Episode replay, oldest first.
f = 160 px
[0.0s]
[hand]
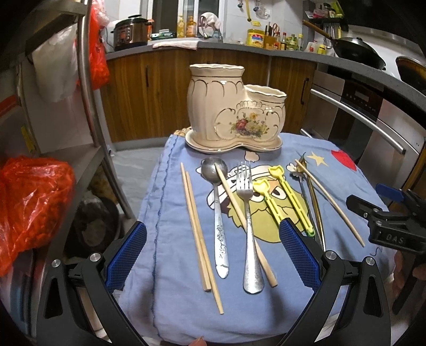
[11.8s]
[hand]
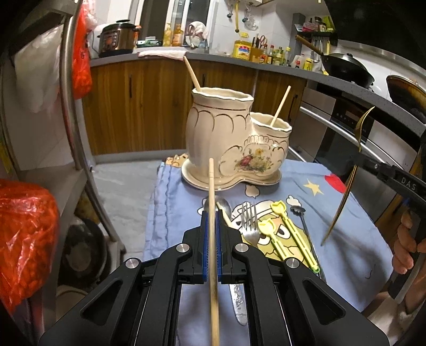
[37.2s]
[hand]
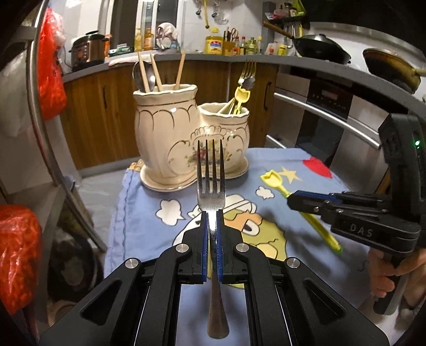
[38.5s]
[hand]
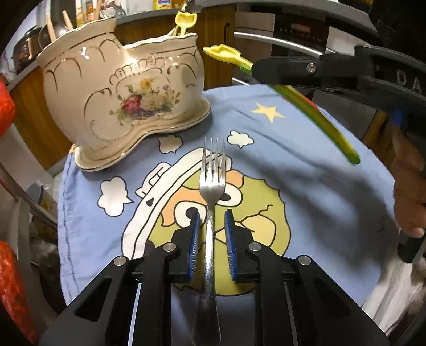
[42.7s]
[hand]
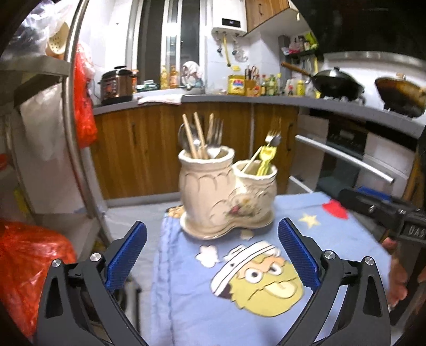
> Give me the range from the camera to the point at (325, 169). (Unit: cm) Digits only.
57
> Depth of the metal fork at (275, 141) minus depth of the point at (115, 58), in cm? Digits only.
-70
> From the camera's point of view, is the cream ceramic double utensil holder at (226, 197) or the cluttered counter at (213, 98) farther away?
cluttered counter
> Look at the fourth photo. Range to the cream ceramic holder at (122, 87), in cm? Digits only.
11
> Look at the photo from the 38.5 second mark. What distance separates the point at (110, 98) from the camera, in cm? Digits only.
10
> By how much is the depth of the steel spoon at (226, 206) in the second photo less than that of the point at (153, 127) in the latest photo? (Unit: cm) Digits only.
76
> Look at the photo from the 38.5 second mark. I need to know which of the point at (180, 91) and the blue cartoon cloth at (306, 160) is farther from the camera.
blue cartoon cloth at (306, 160)
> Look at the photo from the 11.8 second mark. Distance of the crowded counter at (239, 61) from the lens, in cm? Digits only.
88
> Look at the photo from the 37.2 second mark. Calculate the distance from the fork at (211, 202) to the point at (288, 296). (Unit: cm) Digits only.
10
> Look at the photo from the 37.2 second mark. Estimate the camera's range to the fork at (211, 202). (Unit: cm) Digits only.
14
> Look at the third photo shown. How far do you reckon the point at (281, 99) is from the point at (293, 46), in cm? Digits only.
87
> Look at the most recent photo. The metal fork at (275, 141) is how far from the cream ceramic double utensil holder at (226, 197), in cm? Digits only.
15
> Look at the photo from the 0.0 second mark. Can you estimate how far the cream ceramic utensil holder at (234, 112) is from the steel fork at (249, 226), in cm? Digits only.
16
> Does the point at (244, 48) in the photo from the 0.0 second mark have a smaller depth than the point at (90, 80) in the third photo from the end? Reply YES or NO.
NO
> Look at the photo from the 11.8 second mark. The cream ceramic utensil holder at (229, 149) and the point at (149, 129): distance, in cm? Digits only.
99
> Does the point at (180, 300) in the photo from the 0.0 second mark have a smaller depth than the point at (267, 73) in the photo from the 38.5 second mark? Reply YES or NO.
NO
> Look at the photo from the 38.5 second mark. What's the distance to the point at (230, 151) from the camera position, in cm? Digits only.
18
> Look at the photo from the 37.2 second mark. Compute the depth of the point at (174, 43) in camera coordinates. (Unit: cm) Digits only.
103
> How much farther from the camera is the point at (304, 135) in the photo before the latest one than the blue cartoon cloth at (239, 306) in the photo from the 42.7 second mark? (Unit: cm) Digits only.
3
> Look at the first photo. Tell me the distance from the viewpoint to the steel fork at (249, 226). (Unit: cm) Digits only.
18
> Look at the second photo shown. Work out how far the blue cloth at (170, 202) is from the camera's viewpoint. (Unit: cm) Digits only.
23
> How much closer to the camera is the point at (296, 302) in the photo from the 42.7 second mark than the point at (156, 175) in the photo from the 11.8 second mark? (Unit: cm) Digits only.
92
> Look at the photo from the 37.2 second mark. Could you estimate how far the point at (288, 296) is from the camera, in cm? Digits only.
5
